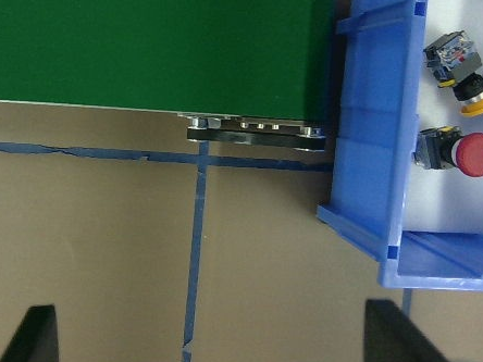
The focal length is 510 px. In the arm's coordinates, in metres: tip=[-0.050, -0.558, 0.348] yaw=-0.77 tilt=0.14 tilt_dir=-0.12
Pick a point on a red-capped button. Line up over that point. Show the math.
Red-capped button: pixel (478, 151)
Spot straight below the gripper: (144, 179)
Error right in the picture ≈ 0.283 m
Error up in the picture ≈ 0.026 m
Picture right, in the arm's axes = (cos(yaw), sin(yaw)) = (cos(-0.77), sin(-0.77)) = (0.718, -0.696)
Picture up, in the arm's axes = (-sin(yaw), cos(yaw)) = (0.696, 0.718)
Move = error right · picture right + error up · picture up = 0.283 · (0.718, -0.696) + 0.026 · (0.696, 0.718) = (0.221, -0.178) m
New position = tip + move = (-0.050, -0.558) + (0.221, -0.178) = (0.171, -0.736) m
Distance to move = √(0.221² + (-0.178)²) = 0.284 m
Lined up before the move (within 0.02 m)? 0.284 ≥ 0.02, so no
